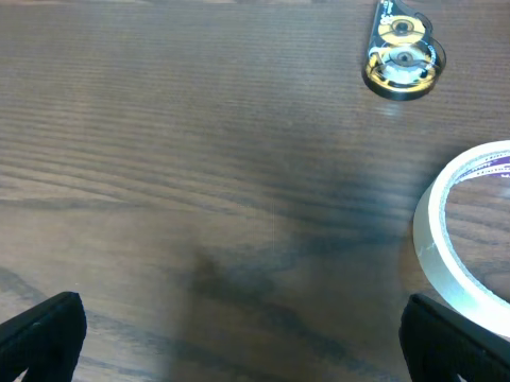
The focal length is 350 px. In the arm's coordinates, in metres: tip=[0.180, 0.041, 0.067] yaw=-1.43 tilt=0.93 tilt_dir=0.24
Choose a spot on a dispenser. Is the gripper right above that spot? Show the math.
Dispenser: pixel (403, 59)
Spot straight below the gripper: (258, 335)
Offset right in the image ≈ 0.094 m
Offset up in the image ≈ 0.156 m
Image right, in the arm's axes = (cos(yaw), sin(yaw)) = (cos(-1.43), sin(-1.43)) = (0.140, -0.990)
Image up, in the arm's axes = (-sin(yaw), cos(yaw)) = (0.990, 0.140)
Move = offset right × image right + offset up × image up = 0.094 × (0.140, -0.990) + 0.156 × (0.990, 0.140) = (0.168, -0.071) m
Target = tip + move = (0.180, 0.041) + (0.168, -0.071) = (0.348, -0.030) m
Length of the move = √(0.168² + (-0.071)²) = 0.182 m
Lined up (within 0.02 m)? 0.182 ≥ 0.02, so no
